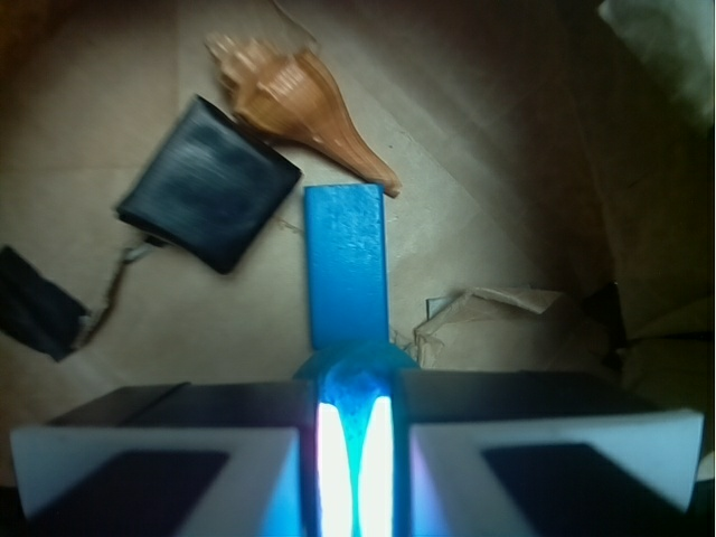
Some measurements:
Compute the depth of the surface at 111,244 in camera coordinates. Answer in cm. ~14 cm
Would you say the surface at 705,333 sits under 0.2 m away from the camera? yes
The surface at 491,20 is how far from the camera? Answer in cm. ~15 cm
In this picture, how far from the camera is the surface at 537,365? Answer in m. ~0.16 m
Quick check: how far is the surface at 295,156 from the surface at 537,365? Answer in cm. ~13 cm
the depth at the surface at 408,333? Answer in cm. ~16 cm
